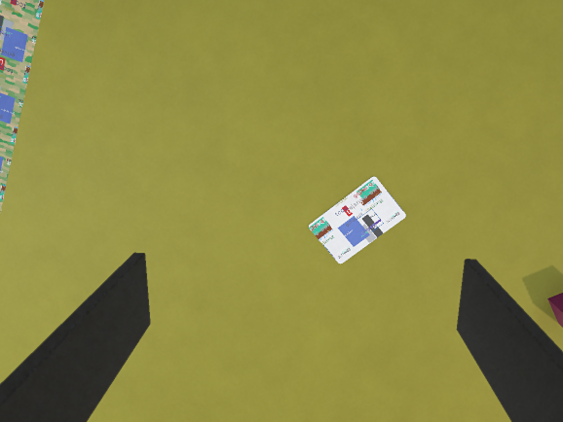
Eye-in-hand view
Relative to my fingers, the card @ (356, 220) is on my right.
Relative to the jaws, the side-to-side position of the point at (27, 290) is 30.7 cm left.
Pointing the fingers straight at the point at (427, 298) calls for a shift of 12.6 cm right and 16.6 cm down.
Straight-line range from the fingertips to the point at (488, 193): 31.7 cm.
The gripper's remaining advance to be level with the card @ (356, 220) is 26.1 cm.
